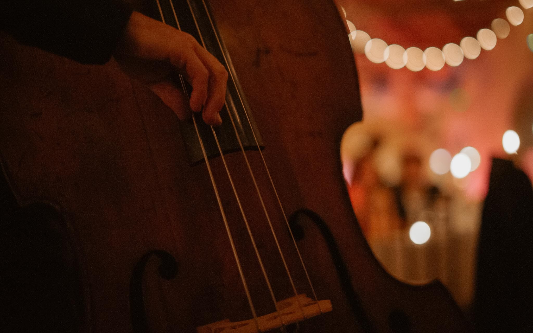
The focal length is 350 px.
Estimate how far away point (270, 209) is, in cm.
46.3
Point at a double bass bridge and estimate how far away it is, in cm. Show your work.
Location: (273, 319)
Edge pixels: (197, 332), (330, 302)
Span in the image = sqrt((330 - 197)^2 + (332 - 302)^2) = 136 px
True span: about 14.5 cm
Distance = focal length * true span / span in the image = 350 * 14.5 / 136 = 37.3 cm
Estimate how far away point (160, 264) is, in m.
0.41
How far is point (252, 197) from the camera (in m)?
0.46
